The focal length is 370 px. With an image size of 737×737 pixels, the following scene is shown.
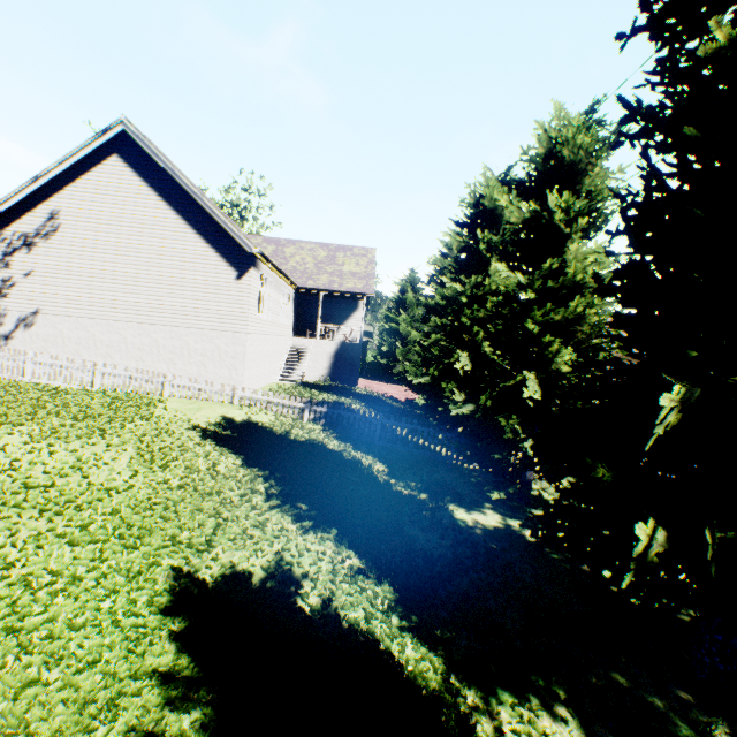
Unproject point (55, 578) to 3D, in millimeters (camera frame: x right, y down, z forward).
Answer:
(-3646, 2451, 4297)

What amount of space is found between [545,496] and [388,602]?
305 inches

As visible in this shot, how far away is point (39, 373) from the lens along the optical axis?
45.3 ft

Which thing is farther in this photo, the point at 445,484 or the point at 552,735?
the point at 445,484

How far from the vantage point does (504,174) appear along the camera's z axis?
1472 cm

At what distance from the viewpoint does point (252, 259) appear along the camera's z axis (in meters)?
15.2

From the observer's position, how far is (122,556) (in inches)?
190

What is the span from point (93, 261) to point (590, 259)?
17696mm

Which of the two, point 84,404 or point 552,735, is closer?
point 552,735

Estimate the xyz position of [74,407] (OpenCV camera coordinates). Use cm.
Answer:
(-842, 110, 1055)

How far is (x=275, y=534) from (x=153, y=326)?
12.7 metres

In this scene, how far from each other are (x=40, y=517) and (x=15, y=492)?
917 mm

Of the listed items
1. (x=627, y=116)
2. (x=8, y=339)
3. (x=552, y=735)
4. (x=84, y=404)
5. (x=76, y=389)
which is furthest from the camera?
(x=8, y=339)

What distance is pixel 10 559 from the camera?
4.43m

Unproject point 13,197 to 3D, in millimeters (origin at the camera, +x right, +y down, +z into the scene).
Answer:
(-13745, -6617, 14258)

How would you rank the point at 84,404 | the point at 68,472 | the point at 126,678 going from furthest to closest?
1. the point at 84,404
2. the point at 68,472
3. the point at 126,678

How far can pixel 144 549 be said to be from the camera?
502 centimetres

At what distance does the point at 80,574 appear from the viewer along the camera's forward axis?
444cm

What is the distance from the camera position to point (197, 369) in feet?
50.8

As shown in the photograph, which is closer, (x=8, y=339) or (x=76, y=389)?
(x=76, y=389)

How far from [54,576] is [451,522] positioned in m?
7.27

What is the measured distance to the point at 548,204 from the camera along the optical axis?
9320mm

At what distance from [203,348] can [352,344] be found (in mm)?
11762
